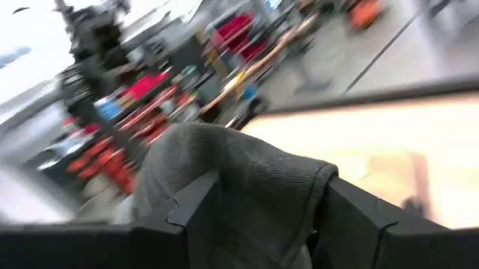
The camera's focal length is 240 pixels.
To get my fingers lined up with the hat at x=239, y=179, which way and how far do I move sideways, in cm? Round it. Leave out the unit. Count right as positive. -1
